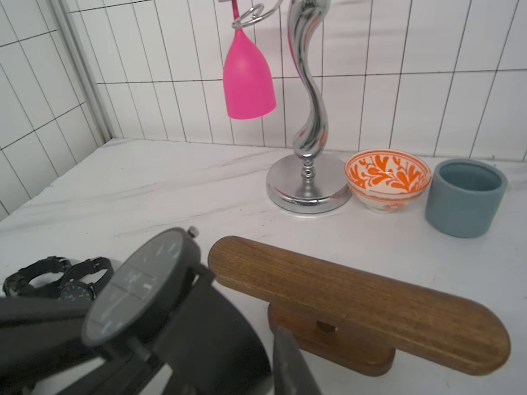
Operator: Which one is closer to the fingertips here, the cup or the wooden stand seen at [350, 313]?
Robot: the wooden stand
